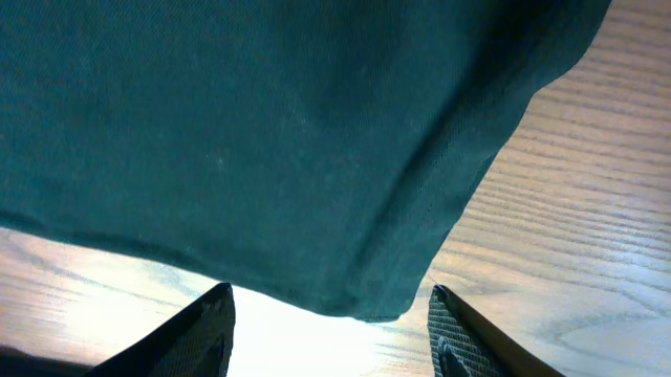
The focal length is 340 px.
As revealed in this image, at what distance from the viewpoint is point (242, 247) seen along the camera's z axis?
0.182 m

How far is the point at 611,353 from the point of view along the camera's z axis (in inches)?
8.35

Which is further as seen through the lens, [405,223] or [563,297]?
[563,297]

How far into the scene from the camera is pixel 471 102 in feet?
0.401

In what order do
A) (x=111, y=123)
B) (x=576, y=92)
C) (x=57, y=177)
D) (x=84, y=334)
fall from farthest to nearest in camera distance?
(x=84, y=334) → (x=57, y=177) → (x=111, y=123) → (x=576, y=92)

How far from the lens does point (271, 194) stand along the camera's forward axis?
0.158 m

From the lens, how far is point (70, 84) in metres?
0.133

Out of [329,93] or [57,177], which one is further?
[57,177]

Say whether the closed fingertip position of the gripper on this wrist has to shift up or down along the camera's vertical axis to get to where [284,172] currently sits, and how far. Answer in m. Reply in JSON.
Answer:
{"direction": "up", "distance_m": 0.041}

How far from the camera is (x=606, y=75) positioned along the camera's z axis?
0.114 m

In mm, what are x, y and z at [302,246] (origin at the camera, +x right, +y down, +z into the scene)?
(-16, 31, 178)

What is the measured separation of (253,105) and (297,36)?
32 millimetres

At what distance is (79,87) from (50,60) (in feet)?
0.040

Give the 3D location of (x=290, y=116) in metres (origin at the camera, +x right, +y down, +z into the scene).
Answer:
(-0.016, -0.027, 0.133)

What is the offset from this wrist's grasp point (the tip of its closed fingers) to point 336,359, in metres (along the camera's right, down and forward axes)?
(0.003, 0.091, 0.152)

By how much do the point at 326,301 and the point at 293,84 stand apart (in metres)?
0.132

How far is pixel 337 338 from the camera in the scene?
23.0 cm

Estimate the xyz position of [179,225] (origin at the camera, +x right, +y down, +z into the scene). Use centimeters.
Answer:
(-7.9, 2.0, 17.6)

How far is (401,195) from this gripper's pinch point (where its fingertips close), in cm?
7.1

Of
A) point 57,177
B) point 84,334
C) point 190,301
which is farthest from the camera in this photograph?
point 84,334

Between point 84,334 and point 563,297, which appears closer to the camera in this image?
point 563,297

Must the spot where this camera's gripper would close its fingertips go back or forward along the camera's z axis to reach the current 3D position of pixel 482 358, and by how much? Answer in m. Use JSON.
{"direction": "back", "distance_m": 0.032}

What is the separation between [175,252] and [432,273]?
0.466ft

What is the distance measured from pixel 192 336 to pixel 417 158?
0.104 meters

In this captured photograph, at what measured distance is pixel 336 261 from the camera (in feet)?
0.596

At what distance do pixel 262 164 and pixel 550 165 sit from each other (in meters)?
0.119

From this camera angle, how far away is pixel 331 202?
0.158 m
